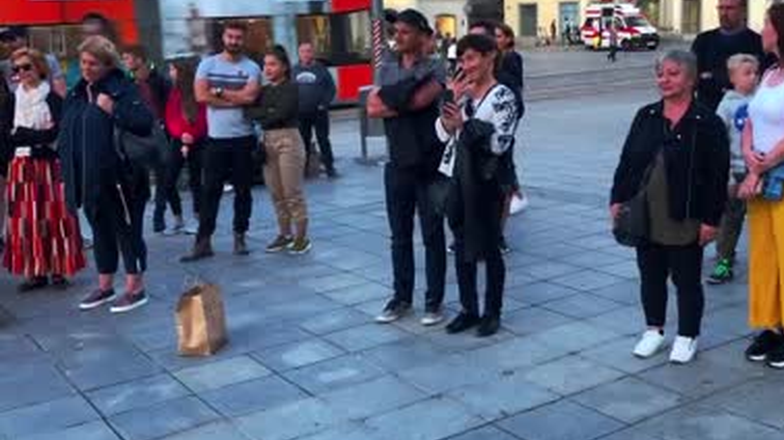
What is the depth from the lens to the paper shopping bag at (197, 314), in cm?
494.5
